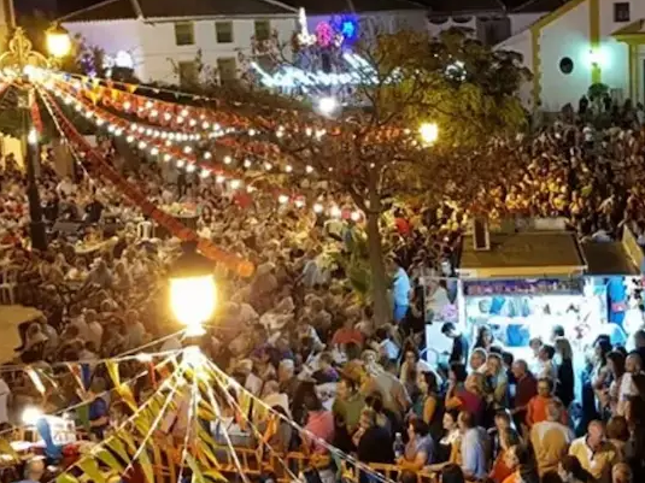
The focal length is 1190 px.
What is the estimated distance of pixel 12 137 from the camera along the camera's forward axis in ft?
111

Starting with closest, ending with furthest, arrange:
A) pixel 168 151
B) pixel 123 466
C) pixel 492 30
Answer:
1. pixel 123 466
2. pixel 168 151
3. pixel 492 30

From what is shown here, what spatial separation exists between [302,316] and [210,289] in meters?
7.20

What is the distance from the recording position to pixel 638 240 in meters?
15.2

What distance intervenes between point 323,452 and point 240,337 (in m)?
3.27

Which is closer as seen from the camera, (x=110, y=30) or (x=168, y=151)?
(x=168, y=151)

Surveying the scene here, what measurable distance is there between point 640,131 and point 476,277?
821 inches

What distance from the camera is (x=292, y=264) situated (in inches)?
671

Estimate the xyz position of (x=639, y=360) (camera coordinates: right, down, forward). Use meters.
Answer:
(2.69, 1.02, 9.90)

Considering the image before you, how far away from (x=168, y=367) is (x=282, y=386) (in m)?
1.82

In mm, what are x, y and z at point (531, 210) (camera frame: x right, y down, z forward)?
(3441, -514, 19360)

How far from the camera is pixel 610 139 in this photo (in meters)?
30.0

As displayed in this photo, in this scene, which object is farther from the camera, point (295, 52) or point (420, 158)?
point (295, 52)

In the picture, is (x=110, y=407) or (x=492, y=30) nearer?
(x=110, y=407)

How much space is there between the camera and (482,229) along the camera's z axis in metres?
13.2

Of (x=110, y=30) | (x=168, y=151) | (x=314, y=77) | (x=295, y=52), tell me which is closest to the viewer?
(x=168, y=151)

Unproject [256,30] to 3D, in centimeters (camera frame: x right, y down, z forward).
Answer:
(-274, -879, 4961)

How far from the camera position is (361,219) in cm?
1901

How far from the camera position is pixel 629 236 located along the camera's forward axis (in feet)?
45.2

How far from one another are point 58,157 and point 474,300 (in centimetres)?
2180

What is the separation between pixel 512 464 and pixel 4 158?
2655 cm

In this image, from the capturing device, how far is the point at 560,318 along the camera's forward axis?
41.3 ft

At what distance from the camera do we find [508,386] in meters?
10.4
